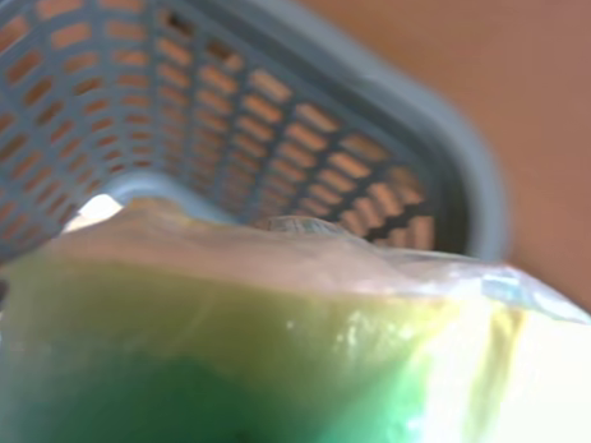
Input: Report the depth value at the spot at (509, 37). Report lengths in millimetres. No need to be exact. Return JSON.
Output: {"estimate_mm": 350}
Input: Is the spot at (430, 225) nearer the camera than the spot at (430, 27) is? Return JSON.
Output: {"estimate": true}
Input: Say whether the spot at (315, 42) is located less than 500 millimetres from the camera that shot this. Return JSON.
Output: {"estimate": true}
Input: How much is the distance from the spot at (509, 37) to the spot at (430, 225)? Report lengths in millimetres. No need to be exact. Return JSON.
Output: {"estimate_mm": 219}
Input: From the camera's viewpoint, is the spot at (74, 172) closer in than the spot at (139, 169)? Return JSON.
Output: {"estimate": true}
